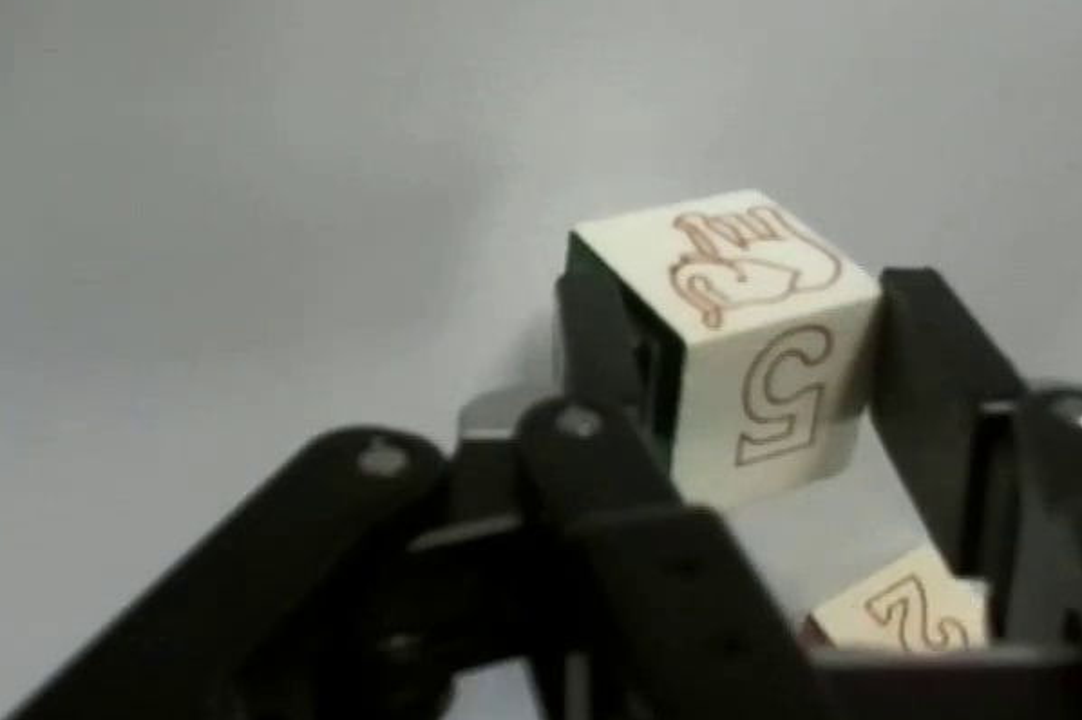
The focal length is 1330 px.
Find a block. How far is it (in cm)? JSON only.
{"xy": [751, 303], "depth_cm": 15.8}
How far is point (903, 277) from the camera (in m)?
0.16
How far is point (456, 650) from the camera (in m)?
0.12
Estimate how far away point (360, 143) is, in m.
0.18
